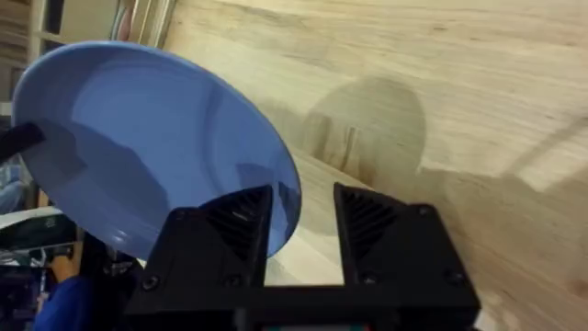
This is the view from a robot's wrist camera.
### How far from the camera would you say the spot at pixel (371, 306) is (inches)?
The range from the camera to the spot at pixel (371, 306) is 4 in.

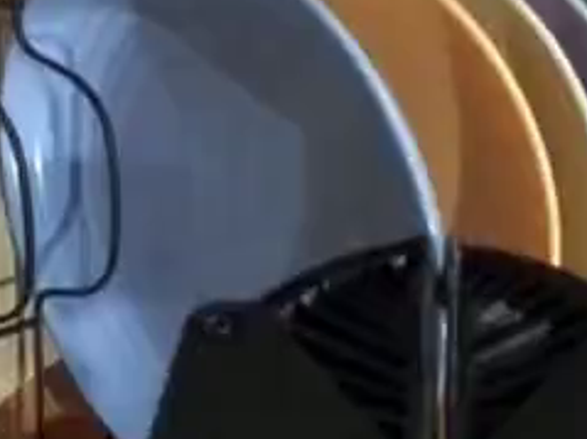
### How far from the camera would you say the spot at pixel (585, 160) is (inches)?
The range from the camera to the spot at pixel (585, 160) is 10 in.

